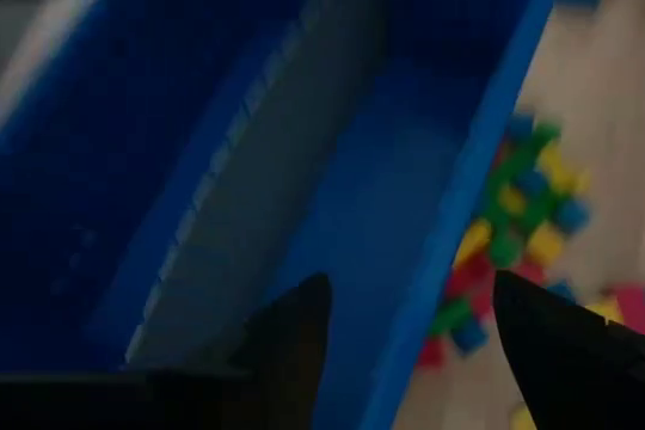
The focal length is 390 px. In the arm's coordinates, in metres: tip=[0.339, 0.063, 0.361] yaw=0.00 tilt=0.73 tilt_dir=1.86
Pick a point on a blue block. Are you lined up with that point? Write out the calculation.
Blue block: at (468, 335)
Spot straight below the gripper: (467, 341)
Gap right in the picture: about 0.002 m
Gap up in the picture: about 0.007 m
Picture right, in the arm's axes = (cos(yaw), sin(yaw)) = (cos(0.00), sin(0.00)) = (1.000, 0.000)
Picture up, in the arm's axes = (-sin(yaw), cos(yaw)) = (0.000, 1.000)
Move = gap right * picture right + gap up * picture up = 0.002 * (1.000, 0.000) + 0.007 * (0.000, 1.000) = (0.002, 0.007) m
New position = tip + move = (0.339, 0.063) + (0.002, 0.007) = (0.341, 0.070) m
Distance to move = sqrt(0.002^2 + 0.007^2) = 0.007 m
Lined up (within 0.02 m)? 0.007 < 0.02, so yes
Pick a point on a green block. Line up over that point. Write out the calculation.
Green block: at (455, 311)
Spot straight below the gripper: (467, 341)
Gap right in the picture: about -0.011 m
Gap up in the picture: about 0.034 m
Picture right, in the arm's axes = (cos(yaw), sin(yaw)) = (cos(0.00), sin(0.00)) = (1.000, 0.000)
Picture up, in the arm's axes = (-sin(yaw), cos(yaw)) = (0.000, 1.000)
Move = gap right * picture right + gap up * picture up = -0.011 * (1.000, 0.000) + 0.034 * (0.000, 1.000) = (-0.011, 0.034) m
New position = tip + move = (0.339, 0.063) + (-0.011, 0.034) = (0.328, 0.097) m
Distance to move = sqrt((-0.011)^2 + 0.034^2) = 0.036 m
Lined up before the move (within 0.02 m)? 0.036 >= 0.02, so no
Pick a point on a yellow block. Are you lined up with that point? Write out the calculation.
Yellow block: at (477, 237)
Spot straight below the gripper: (467, 341)
Gap right in the picture: about 0.020 m
Gap up in the picture: about 0.119 m
Picture right, in the arm's axes = (cos(yaw), sin(yaw)) = (cos(0.00), sin(0.00)) = (1.000, 0.000)
Picture up, in the arm's axes = (-sin(yaw), cos(yaw)) = (0.000, 1.000)
Move = gap right * picture right + gap up * picture up = 0.020 * (1.000, 0.000) + 0.119 * (0.000, 1.000) = (0.020, 0.119) m
New position = tip + move = (0.339, 0.063) + (0.020, 0.119) = (0.359, 0.182) m
Distance to move = sqrt(0.020^2 + 0.119^2) = 0.121 m
Lined up (within 0.02 m)? 0.121 >= 0.02, so no
